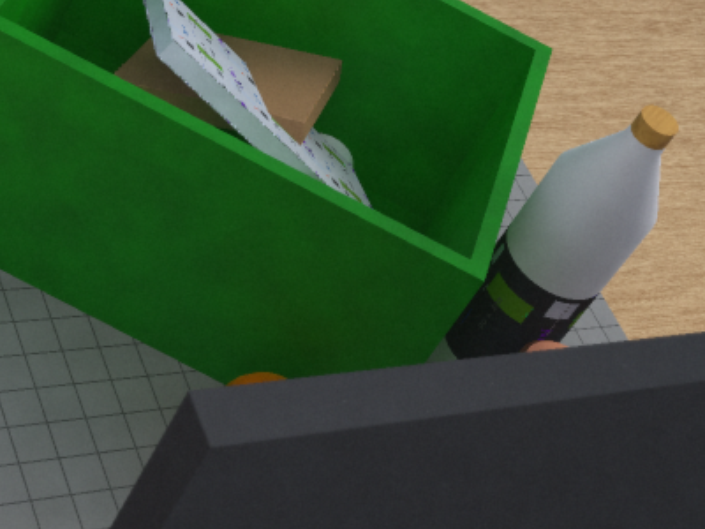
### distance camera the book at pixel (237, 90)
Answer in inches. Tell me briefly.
Close to 46.8 inches.

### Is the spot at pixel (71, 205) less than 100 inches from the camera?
yes

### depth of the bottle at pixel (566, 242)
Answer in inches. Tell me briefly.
Depth: 47.7 inches.

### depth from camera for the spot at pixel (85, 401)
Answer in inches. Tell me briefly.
That's 47.2 inches.

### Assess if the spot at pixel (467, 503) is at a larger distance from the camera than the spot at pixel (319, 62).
no

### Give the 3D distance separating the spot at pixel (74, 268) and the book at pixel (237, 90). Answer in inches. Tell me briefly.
Just about 7.3 inches.

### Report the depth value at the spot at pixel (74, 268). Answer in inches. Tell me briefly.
Around 48.1 inches.

